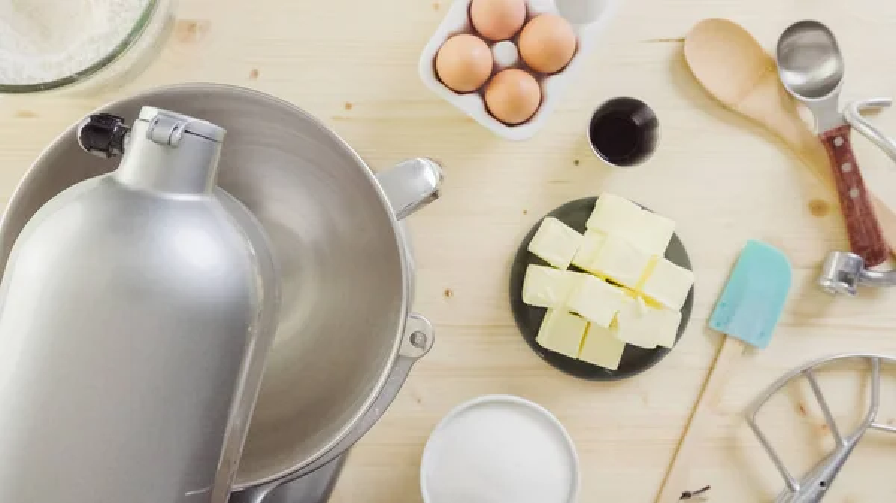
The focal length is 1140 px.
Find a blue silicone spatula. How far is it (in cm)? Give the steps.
Location: (754, 296)
Endpoints: (738, 338), (771, 247)
Span in the image = √((771 - 738)² + (338 - 247)²) = 97 px
Actual span ≈ 7.8 cm
Depth = focal length · actual span / span in the image = 1140 · 7.8 / 97 = 91.7 cm
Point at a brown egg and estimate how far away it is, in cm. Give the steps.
Location: (547, 44)
Endpoints: (541, 70), (554, 15)
Span in the image = √((554 - 541)² + (70 - 15)²) = 57 px
Actual span ≈ 4.2 cm
Depth = focal length · actual span / span in the image = 1140 · 4.2 / 57 = 84.0 cm
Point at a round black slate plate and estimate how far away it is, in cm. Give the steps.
Location: (538, 314)
Endpoints: (523, 241), (651, 366)
Span in the image = √((651 - 523)² + (366 - 241)²) = 179 px
Actual span ≈ 14.3 cm
Depth = focal length · actual span / span in the image = 1140 · 14.3 / 179 = 91.1 cm
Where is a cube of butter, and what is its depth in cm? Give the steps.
Location: (647, 327)
Endpoints: (614, 326), (677, 329)
Span in the image = √((677 - 614)² + (329 - 326)²) = 63 px
Actual span ≈ 4.9 cm
Depth = focal length · actual span / span in the image = 1140 · 4.9 / 63 = 88.7 cm
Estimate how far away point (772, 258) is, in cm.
92.0
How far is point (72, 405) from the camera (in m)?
0.599
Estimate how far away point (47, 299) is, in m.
0.605
